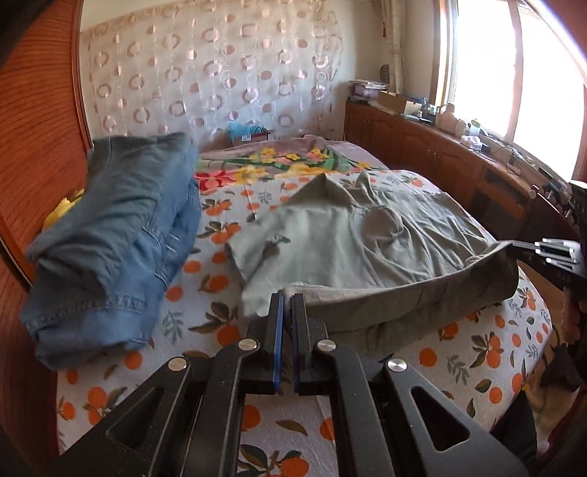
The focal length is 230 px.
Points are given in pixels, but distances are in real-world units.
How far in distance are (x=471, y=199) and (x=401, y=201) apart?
45.82 inches

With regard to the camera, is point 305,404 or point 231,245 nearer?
point 305,404

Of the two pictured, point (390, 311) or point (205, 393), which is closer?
point (205, 393)

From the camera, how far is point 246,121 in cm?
178.6

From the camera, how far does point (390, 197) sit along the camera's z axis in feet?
1.19

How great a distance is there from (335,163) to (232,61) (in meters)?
1.31

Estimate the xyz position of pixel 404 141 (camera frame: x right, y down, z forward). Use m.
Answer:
(0.887, -0.789, 1.417)

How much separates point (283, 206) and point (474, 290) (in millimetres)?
293

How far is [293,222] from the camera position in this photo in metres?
0.30

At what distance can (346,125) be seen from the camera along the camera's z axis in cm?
202.0

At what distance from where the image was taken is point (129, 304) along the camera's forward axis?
13.3cm

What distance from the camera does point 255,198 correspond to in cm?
35.4

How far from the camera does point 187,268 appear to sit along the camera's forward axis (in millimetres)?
244

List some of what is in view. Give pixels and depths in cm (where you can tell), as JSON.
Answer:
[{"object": "yellow plush toy", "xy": [62, 209]}, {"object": "orange-print sheet", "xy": [459, 360], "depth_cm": 15.5}]

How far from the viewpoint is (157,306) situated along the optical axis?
19.1cm

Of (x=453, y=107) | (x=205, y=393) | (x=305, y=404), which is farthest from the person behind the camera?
(x=453, y=107)

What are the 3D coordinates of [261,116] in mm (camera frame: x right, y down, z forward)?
(-230, -1162, 1788)

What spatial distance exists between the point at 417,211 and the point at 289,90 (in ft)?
6.22
